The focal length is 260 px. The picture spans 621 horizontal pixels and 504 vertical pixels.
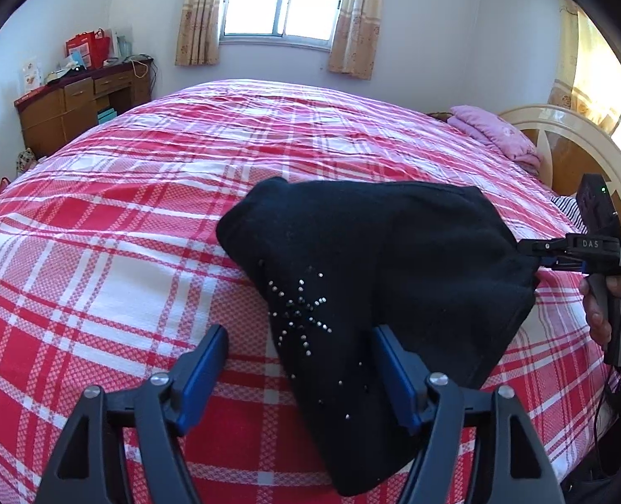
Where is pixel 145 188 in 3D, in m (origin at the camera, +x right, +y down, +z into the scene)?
(-0.139, -0.056, 0.178)

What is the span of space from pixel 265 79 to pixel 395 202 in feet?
7.008

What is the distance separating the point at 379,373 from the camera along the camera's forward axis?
0.092 meters

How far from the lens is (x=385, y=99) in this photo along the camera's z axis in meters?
1.842

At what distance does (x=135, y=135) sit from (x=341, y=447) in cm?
40.1

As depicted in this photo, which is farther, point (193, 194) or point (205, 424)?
point (193, 194)

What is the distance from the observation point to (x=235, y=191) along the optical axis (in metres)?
0.204

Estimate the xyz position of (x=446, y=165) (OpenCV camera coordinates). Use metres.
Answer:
(0.275, -0.176, 0.438)

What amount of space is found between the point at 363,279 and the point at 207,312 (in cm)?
7.9

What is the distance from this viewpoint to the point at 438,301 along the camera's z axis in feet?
0.413

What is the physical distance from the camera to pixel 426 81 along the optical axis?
1.708 metres

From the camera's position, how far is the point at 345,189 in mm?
137

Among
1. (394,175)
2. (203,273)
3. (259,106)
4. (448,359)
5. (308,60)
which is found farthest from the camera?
(308,60)

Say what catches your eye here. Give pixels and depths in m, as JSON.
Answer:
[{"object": "red plaid bedspread", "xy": [119, 237], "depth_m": 0.130}, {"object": "black pants", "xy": [372, 279], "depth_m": 0.121}, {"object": "rhinestone star", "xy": [302, 312], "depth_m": 0.095}]

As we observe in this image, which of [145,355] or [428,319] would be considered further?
[428,319]

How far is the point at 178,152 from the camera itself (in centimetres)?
24.4

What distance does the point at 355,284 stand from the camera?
0.114 m

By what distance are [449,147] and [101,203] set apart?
0.752 meters
